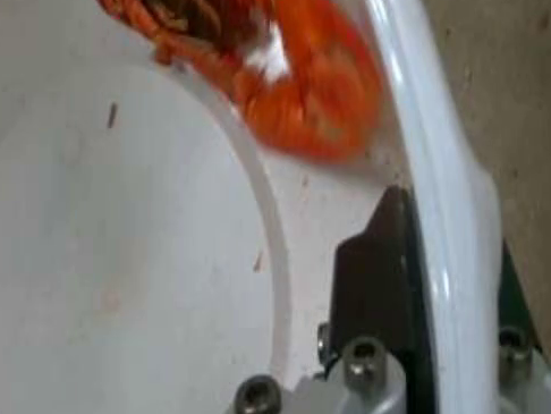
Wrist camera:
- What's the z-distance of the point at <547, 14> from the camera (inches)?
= 24
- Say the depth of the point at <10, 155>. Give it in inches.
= 9
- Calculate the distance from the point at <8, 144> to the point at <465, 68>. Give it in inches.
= 22
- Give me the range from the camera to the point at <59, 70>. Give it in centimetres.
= 22
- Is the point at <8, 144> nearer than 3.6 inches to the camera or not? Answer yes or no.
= no
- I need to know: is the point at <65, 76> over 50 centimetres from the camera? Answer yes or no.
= no
